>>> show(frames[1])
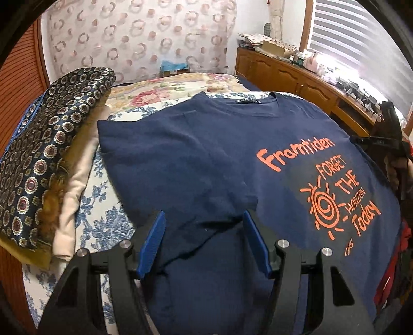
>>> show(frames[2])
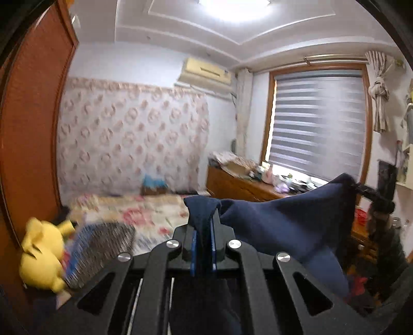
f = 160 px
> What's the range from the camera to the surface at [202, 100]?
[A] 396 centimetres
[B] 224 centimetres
B
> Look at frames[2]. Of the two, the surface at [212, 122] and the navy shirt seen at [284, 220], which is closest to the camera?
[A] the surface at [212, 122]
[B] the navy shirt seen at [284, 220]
B
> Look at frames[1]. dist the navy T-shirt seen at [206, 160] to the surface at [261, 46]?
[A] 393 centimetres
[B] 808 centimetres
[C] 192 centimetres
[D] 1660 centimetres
C
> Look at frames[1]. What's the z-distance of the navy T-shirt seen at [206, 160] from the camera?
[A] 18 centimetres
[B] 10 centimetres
A
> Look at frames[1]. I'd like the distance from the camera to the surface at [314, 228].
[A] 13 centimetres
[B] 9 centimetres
A
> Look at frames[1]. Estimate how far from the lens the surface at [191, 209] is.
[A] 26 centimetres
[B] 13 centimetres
B
